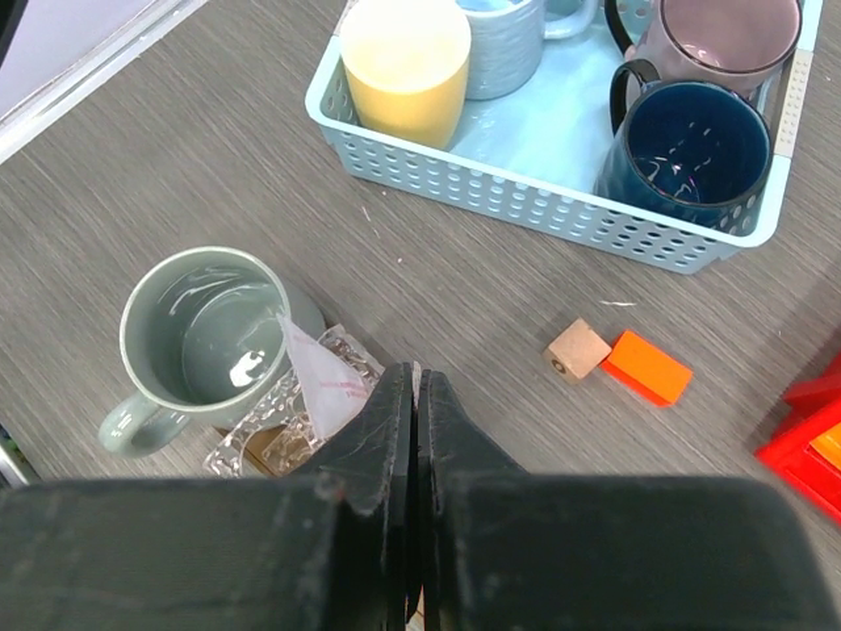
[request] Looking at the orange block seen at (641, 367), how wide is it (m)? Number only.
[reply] 0.032
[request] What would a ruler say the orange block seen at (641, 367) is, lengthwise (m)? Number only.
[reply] 0.052
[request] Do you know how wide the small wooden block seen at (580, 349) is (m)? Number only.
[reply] 0.036
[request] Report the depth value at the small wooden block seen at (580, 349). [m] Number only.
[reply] 0.368
